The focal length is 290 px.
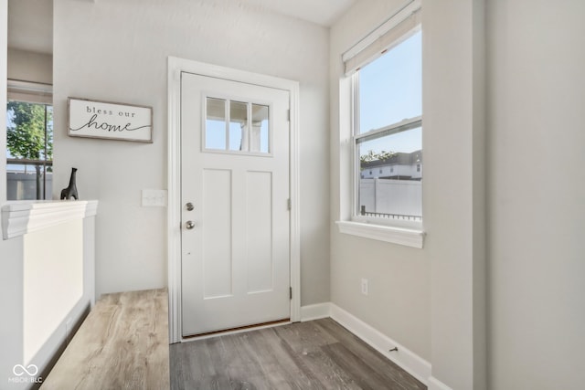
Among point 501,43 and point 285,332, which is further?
point 285,332

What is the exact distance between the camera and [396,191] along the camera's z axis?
2.08 metres

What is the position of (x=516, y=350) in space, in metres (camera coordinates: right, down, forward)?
(1.00, 0.69, 1.31)

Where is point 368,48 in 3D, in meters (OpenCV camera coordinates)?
(0.60, -1.15, 2.30)

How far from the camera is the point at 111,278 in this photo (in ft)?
6.61

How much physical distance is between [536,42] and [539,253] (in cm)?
89

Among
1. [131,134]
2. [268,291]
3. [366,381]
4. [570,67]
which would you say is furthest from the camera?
[268,291]

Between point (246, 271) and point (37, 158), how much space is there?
1711 mm

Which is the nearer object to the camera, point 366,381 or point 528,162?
point 528,162

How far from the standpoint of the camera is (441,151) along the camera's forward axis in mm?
1554

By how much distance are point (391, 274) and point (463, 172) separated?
2.91ft

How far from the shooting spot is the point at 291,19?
261cm

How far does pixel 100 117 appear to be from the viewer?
6.48 ft

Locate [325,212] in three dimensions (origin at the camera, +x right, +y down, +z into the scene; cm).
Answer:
(31, 16, 274)

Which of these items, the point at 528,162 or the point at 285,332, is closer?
the point at 528,162

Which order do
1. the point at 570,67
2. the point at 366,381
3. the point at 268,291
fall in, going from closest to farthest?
the point at 570,67, the point at 366,381, the point at 268,291

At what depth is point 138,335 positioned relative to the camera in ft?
4.67

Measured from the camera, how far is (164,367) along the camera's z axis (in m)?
1.15

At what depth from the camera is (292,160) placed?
102 inches

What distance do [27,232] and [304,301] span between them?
2.10 m

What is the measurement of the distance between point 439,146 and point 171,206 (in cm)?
181

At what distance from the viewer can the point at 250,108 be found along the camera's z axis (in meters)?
2.45

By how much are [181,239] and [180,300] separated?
450 millimetres
